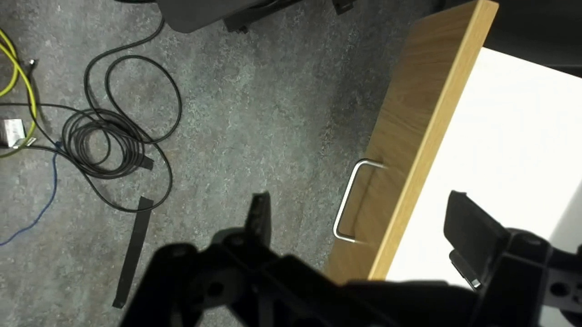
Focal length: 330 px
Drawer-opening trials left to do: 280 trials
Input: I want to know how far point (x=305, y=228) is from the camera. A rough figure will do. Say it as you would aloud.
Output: one hundred twenty-six centimetres
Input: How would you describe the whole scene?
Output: The camera looks down at a mottled grey floor, where black, yellow and blue cables lie on the left near a strip of black tape. On the right is a wood-fronted piece of furniture with a curved metal handle and a white surface beside it. Dark gripper parts fill the bottom edge of the view.
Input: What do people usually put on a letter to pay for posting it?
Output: A postage stamp
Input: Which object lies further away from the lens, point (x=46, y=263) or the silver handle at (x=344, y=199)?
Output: point (x=46, y=263)
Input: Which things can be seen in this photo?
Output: Coiled and loose cables, a strip of black tape, a grey floor, a wooden front with a metal handle, a white surface and black gripper parts.
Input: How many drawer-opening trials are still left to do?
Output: 280 trials
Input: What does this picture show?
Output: It shows a downward view past a black gripper of a grey floor with cables on the left and a piece of wooden furniture with a handle on the right.
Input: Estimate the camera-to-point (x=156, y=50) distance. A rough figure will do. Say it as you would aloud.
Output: one hundred seven centimetres
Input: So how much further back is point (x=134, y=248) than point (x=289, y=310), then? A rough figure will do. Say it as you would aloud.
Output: one hundred nineteen centimetres
